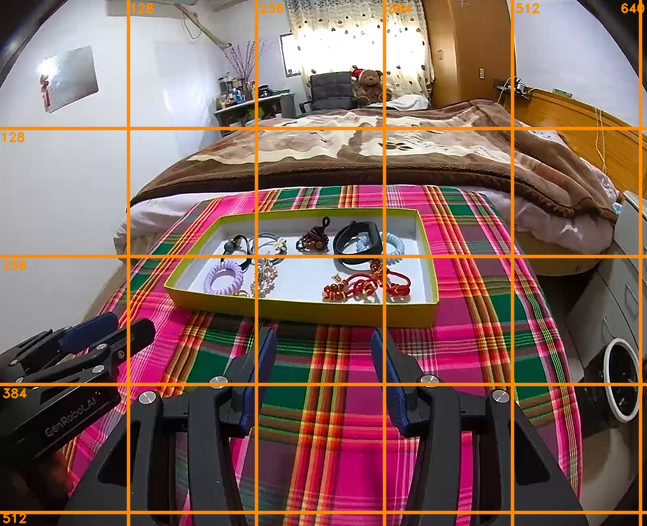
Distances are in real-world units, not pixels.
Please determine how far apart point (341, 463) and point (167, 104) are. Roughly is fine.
Roughly 223 cm
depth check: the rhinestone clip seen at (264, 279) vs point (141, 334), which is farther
The rhinestone clip seen at (264, 279)
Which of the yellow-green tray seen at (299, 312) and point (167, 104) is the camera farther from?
Point (167, 104)
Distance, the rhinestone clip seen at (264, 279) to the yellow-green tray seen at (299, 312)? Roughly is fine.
Roughly 8 cm
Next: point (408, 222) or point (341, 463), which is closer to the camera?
Point (341, 463)
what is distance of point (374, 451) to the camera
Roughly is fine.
Roughly 13 cm
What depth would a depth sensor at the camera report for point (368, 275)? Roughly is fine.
Roughly 25 cm
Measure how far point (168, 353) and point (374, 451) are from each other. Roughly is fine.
Roughly 21 cm
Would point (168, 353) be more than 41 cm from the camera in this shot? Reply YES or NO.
NO
